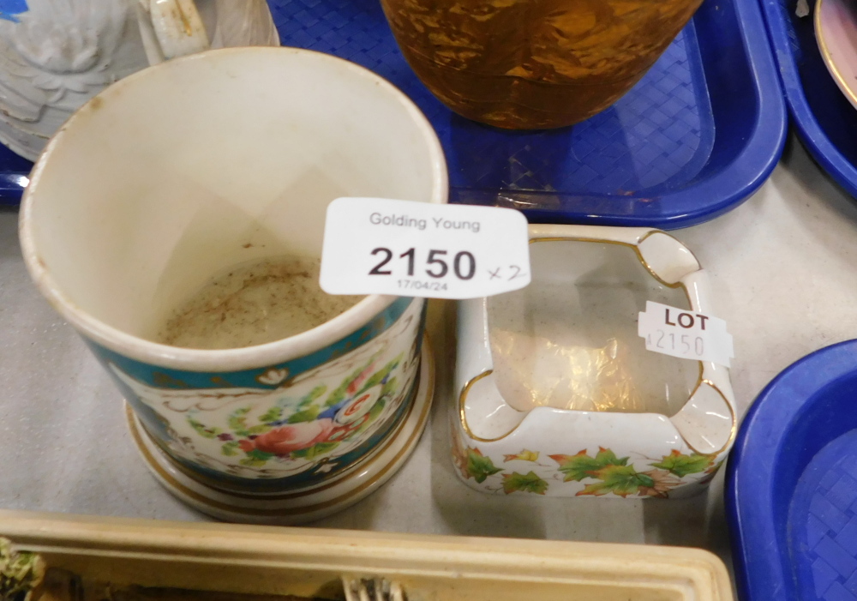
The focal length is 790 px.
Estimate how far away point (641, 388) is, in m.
0.28
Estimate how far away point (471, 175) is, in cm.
32.1
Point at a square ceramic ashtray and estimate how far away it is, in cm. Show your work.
Pixel: (589, 374)
Opposite edges: (550, 495), (638, 230)
Span in the image = √((638 - 550)² + (495 - 230)²) = 279 px
Actual span ≈ 9.7 cm
Depth = focal length · actual span / span in the image = 790 · 9.7 / 279 = 27.5 cm
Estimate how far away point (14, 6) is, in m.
0.24
